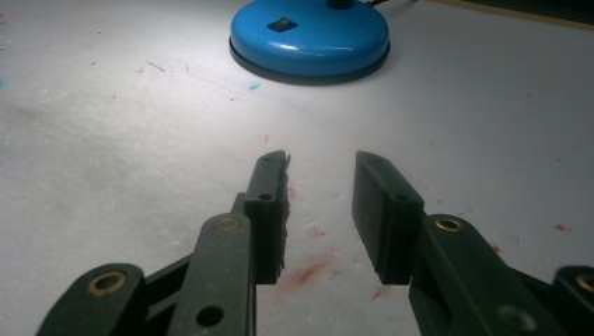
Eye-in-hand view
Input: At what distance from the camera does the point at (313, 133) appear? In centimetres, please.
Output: 19.3
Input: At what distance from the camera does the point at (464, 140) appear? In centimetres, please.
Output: 19.1
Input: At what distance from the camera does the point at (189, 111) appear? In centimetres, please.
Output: 20.8
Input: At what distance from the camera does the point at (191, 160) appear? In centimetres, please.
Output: 17.5
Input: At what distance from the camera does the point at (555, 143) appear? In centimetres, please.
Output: 19.1
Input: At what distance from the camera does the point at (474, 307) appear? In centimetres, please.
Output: 4.8
